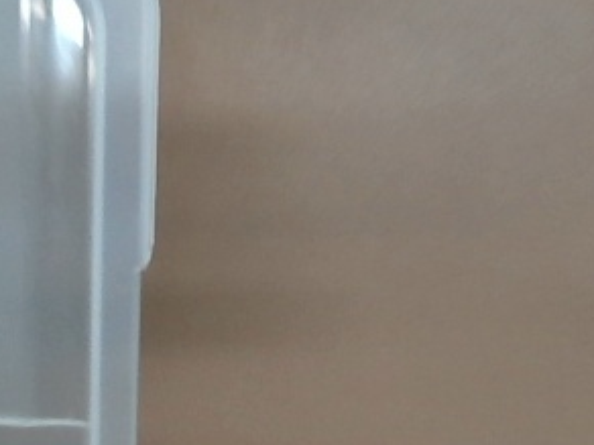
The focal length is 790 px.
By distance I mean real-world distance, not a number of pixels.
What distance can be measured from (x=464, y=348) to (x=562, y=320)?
54 mm

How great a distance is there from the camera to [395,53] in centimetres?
39.9

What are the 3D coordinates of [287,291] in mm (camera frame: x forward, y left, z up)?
(418, 5, -37)

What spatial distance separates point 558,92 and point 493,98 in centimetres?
3.3

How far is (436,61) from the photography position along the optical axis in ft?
1.31

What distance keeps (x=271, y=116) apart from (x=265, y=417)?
163 mm

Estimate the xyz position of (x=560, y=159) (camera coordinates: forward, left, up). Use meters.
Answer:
(0.410, -0.136, 0.033)

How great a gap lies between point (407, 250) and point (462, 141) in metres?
0.06

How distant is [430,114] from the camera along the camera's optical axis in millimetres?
405

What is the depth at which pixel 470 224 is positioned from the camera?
16.35 inches

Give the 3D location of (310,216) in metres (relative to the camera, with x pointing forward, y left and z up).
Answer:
(0.412, -0.007, 0.003)

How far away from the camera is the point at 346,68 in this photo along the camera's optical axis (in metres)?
0.40

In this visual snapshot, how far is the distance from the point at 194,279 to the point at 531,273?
0.18 m

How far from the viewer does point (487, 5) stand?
395 millimetres

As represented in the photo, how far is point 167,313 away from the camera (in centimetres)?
41.7

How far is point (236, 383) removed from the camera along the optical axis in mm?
425

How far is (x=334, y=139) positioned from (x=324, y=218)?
1.64 inches

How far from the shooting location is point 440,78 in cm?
40.2
